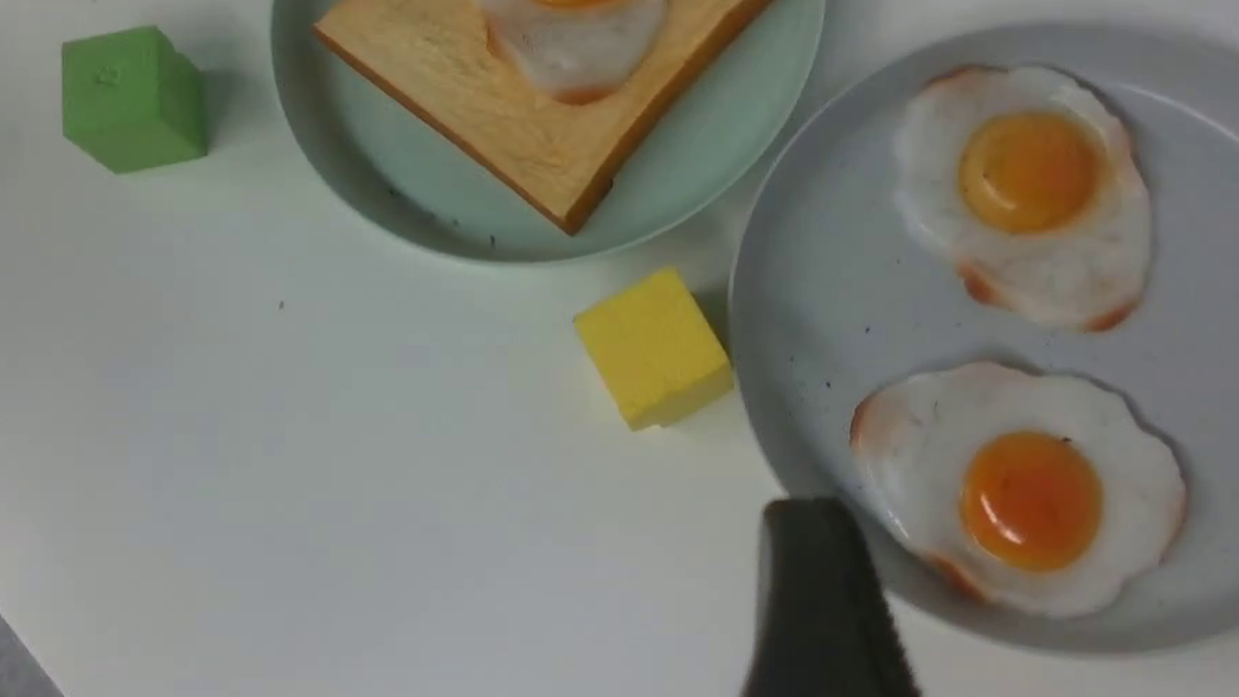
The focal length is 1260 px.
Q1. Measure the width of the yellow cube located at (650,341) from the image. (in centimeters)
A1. 3.4

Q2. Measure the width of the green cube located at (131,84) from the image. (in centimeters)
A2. 4.6

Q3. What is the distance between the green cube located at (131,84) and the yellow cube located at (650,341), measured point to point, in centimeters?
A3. 19.7

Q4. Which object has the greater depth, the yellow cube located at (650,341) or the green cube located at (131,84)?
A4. green cube

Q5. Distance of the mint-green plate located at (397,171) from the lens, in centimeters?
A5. 43.3

